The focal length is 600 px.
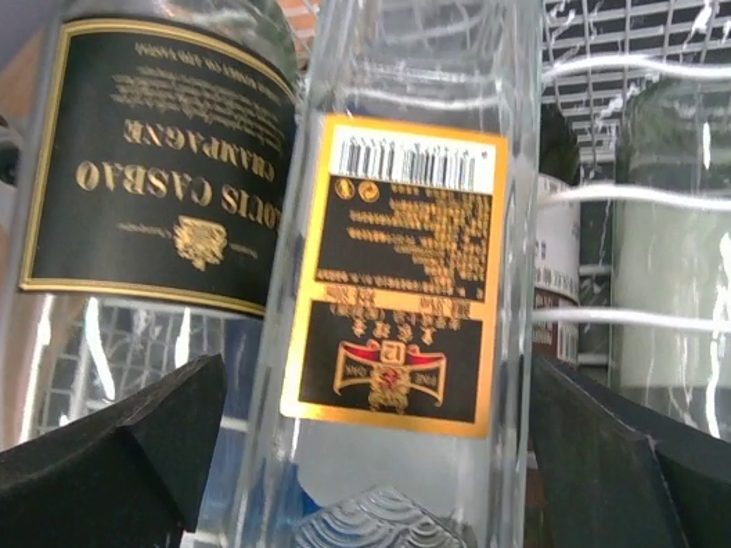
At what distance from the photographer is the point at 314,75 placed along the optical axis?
0.163m

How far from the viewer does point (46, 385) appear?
16.3cm

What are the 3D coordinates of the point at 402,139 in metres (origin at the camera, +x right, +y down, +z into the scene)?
(0.009, -0.033, 0.148)

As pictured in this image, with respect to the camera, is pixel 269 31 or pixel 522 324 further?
pixel 269 31

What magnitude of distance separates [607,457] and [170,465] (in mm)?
76

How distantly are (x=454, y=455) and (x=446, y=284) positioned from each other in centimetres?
3.8

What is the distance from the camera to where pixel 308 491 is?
0.129 metres

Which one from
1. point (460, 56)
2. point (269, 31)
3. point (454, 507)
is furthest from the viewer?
point (269, 31)

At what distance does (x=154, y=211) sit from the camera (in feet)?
0.529

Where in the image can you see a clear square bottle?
(404, 227)

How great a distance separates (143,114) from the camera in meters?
0.165

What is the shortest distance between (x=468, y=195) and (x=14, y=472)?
0.105m

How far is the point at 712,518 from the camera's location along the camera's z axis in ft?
0.209

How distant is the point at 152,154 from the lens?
163mm

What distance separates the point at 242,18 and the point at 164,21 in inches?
0.90

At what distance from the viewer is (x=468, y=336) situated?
13.3 cm

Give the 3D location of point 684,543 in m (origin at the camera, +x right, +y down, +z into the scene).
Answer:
(0.038, 0.032, 0.069)

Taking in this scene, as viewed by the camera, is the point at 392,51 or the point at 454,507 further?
the point at 392,51
